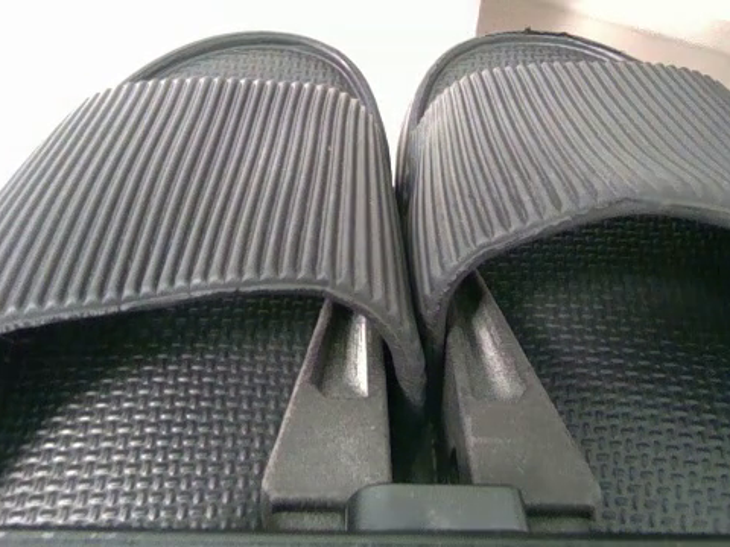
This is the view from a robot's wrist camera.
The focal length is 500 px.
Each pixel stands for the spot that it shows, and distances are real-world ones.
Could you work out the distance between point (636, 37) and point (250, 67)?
about 33.9cm

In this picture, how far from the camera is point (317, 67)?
about 14.5cm

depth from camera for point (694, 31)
about 33.8cm

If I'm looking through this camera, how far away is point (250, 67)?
about 14.0cm

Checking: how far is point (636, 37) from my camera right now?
about 36.0cm

